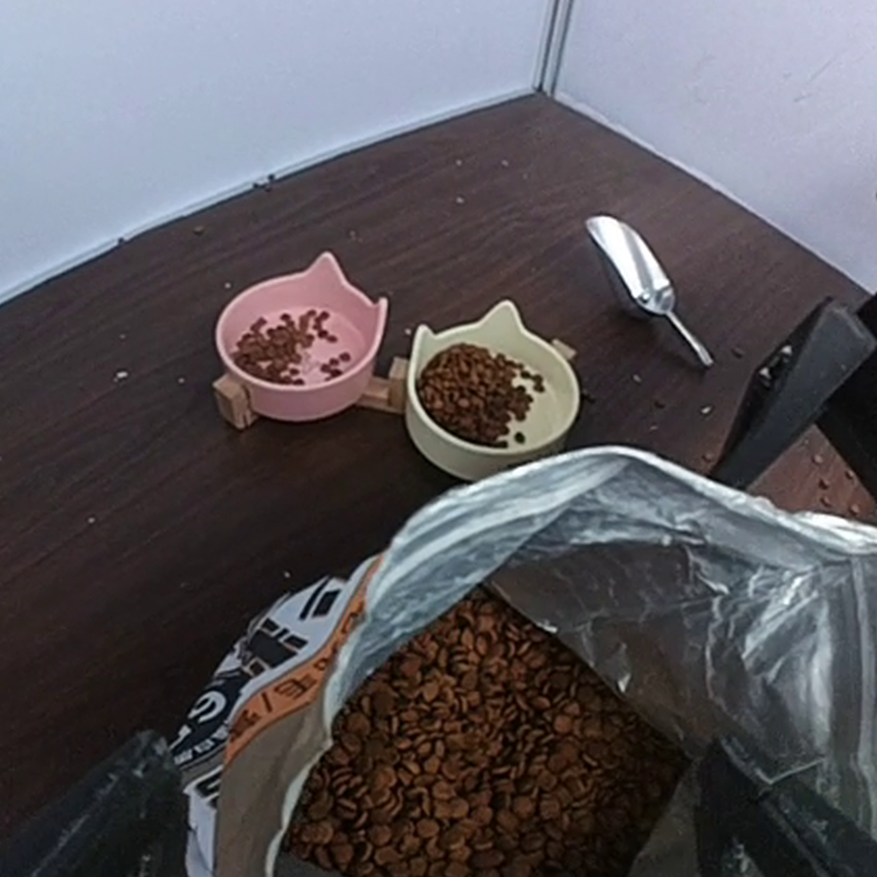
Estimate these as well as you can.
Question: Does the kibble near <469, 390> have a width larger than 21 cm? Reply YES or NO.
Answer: NO

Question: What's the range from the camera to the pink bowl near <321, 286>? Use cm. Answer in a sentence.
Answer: The camera is separated from the pink bowl near <321, 286> by 57.1 cm.

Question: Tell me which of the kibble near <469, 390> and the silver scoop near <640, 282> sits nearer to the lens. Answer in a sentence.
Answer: From the camera's viewpoint, the closer of the kibble near <469, 390> and the silver scoop near <640, 282> is the kibble.

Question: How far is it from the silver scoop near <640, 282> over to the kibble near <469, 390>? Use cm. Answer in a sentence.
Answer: The silver scoop near <640, 282> and the kibble near <469, 390> sit about 22.7 cm from each other.

